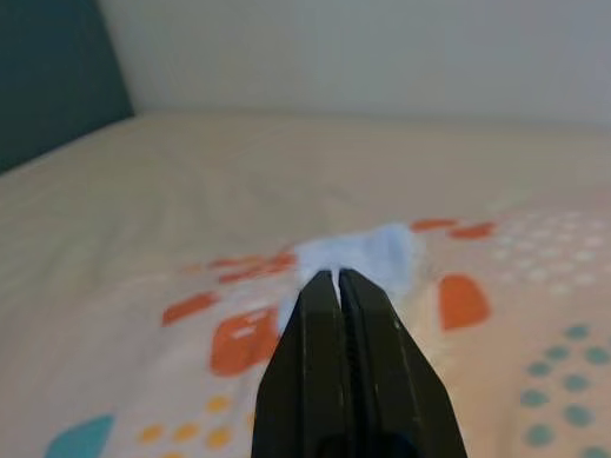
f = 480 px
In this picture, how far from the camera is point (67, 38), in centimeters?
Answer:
83.3 centimetres
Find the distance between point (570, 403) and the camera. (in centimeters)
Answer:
13.7 centimetres
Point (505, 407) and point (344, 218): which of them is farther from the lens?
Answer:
point (344, 218)
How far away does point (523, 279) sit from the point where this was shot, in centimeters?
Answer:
18.0 centimetres
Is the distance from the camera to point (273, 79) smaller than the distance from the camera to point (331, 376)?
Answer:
no
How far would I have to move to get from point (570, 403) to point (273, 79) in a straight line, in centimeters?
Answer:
77.8 centimetres
